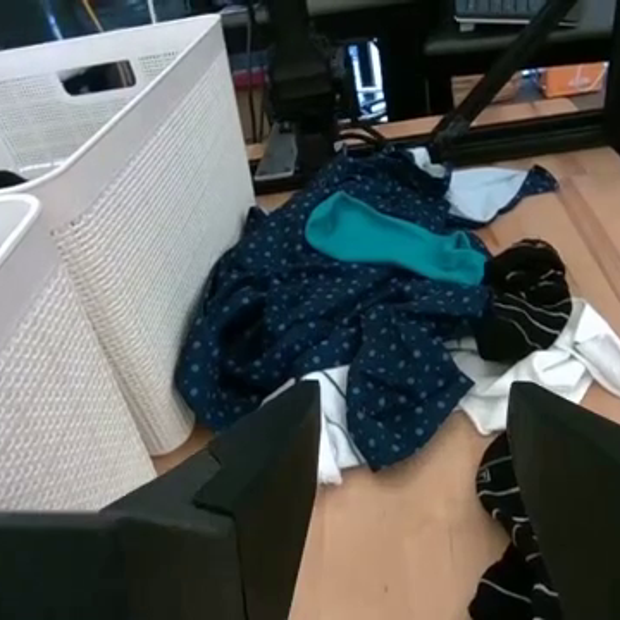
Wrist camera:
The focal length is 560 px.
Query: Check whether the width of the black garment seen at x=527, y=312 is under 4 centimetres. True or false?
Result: False
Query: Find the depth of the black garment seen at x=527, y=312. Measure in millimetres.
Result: 443 millimetres or so.
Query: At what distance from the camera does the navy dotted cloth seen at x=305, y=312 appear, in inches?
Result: The camera is 19.8 inches from the navy dotted cloth seen at x=305, y=312.
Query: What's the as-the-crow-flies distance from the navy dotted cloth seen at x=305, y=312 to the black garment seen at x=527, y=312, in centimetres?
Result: It comes to 19.1 centimetres.
